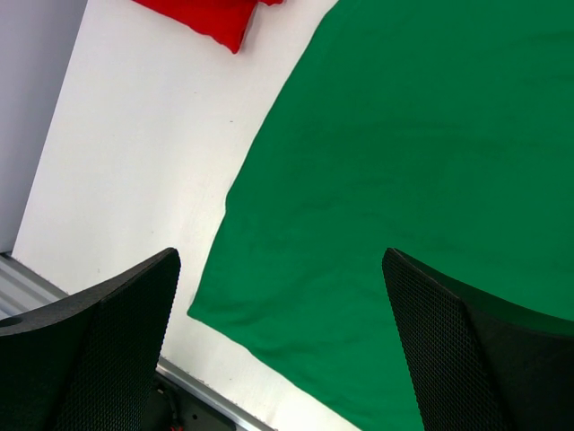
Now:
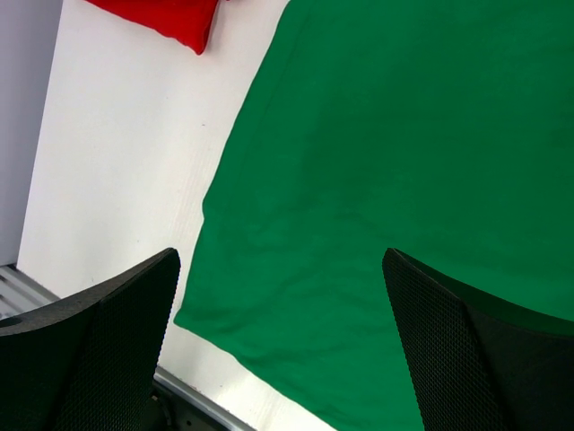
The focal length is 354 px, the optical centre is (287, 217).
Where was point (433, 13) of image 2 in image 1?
[459, 36]
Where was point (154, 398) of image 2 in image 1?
[160, 391]
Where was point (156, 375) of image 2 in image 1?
[162, 370]
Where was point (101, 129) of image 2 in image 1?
[122, 119]
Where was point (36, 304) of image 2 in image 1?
[34, 297]
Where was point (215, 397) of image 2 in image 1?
[224, 390]
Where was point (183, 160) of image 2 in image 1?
[208, 154]
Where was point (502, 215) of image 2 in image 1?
[512, 219]
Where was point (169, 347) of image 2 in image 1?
[179, 339]
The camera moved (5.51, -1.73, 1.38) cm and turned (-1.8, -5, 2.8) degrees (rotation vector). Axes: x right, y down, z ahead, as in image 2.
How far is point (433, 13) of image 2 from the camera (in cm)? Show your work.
In image 1: (459, 36)
Lens distortion: small
With the camera's turn undone = (459, 36) rotated by (1.8, 5, -2.8) degrees = (492, 3)
Disparity in x = 492 - 433 = 59 px
Pixels from centre = 492 - 287 = 205 px
Depth = (focal length * move right - pixels from centre * move ahead) / disparity = (354 * 5.51 - 205 * 1.38) / 59 = (1950.54 - 282.9) / 59 = 1667.64 / 59 = 28.3 cm
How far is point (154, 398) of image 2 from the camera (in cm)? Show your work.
In image 1: (160, 391)
Lens distortion: small
With the camera's turn undone = (160, 391) rotated by (1.8, 5, -2.8) degrees = (203, 378)
Disparity in x = 203 - 154 = 49 px
Pixels from centre = 203 - 287 = -84 px
Depth = (focal length * move right - pixels from centre * move ahead) / disparity = (354 * 5.51 - (-84) * 1.38) / 49 = (1950.54 - (-115.92)) / 49 = 2066.46 / 49 = 42.2 cm
